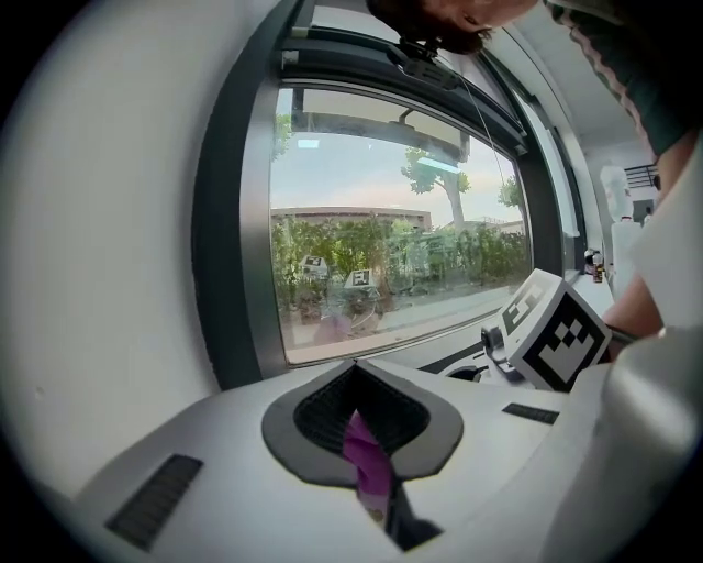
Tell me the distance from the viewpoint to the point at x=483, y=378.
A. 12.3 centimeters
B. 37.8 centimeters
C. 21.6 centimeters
A.
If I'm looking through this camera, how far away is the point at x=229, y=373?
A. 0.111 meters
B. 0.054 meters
A.
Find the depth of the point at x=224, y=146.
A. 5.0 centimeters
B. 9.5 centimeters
B.
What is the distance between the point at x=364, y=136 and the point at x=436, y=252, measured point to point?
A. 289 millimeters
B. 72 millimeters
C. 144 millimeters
A.
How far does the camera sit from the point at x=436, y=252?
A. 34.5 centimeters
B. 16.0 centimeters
A.
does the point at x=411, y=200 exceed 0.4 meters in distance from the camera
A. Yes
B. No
B.
